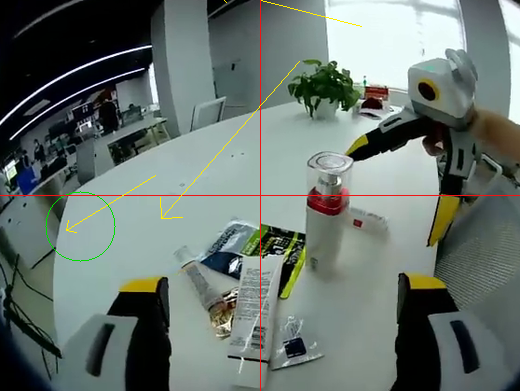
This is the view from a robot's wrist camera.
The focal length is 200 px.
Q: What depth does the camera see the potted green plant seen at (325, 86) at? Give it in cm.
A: 82.0 cm
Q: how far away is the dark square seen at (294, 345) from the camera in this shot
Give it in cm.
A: 17.3 cm
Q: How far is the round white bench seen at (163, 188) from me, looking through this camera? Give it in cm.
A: 52.9 cm
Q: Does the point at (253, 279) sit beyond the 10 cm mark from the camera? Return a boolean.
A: true
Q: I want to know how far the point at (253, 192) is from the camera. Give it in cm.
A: 45.0 cm
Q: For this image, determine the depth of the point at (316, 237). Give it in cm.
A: 20.7 cm
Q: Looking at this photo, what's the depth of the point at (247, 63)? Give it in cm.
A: 269.4 cm
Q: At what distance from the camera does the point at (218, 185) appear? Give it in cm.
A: 50.0 cm
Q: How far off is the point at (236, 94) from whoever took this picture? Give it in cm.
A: 313.8 cm
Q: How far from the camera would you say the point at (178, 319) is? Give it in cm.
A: 21.4 cm
